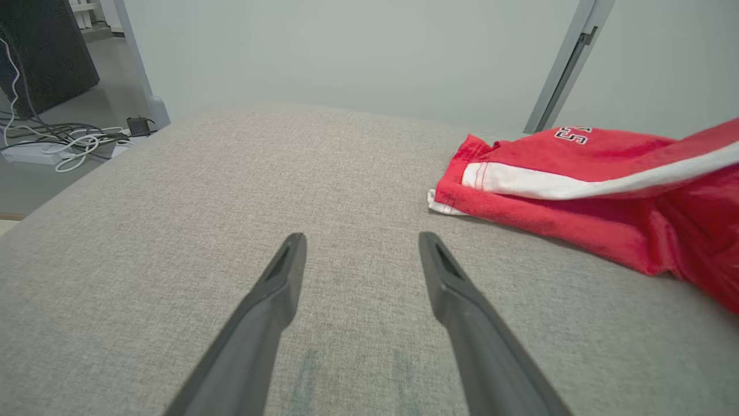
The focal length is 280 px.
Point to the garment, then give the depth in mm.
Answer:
(607, 190), 200 mm

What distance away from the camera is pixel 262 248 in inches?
7.57

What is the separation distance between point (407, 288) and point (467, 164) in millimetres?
137

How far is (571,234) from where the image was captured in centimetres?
20.4

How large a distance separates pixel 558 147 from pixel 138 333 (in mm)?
319

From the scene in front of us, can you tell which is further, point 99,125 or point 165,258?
point 99,125

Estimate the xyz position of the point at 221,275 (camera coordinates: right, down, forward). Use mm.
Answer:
(-92, 34, 175)

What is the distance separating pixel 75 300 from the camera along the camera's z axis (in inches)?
6.23

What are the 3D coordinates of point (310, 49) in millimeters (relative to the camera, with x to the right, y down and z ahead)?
(-130, -383, 626)

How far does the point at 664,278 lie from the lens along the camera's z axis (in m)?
0.20

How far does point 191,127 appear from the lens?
34.4 cm

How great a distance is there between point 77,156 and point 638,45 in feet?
5.01

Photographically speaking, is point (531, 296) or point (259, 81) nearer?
point (531, 296)

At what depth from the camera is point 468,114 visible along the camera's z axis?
2.235ft

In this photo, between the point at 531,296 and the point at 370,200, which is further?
the point at 370,200

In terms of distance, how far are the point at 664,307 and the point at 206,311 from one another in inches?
11.51

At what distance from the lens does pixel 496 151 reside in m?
0.26

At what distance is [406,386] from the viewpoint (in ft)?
0.46
